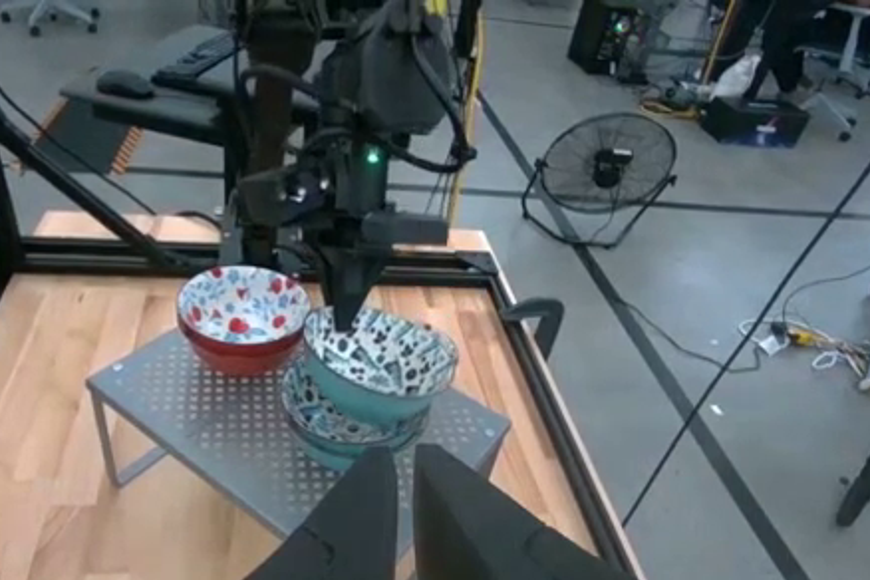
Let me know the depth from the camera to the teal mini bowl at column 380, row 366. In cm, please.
52
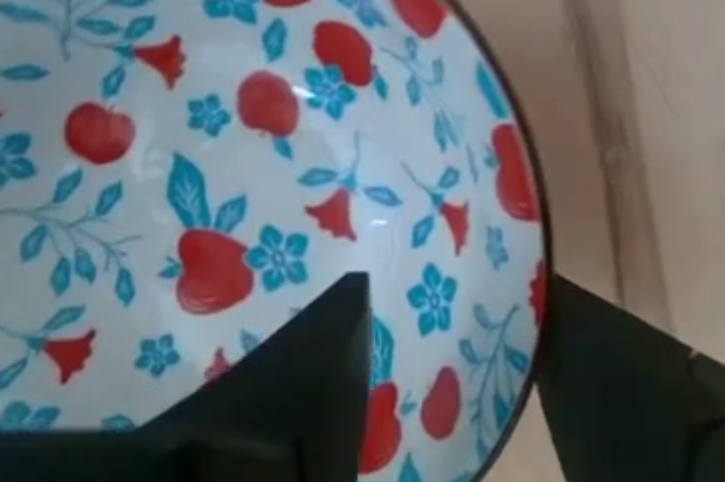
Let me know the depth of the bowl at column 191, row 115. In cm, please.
14
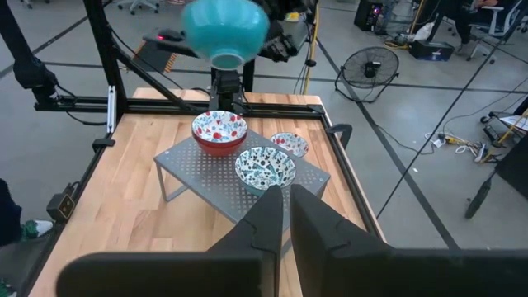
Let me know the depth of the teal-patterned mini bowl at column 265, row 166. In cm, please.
49
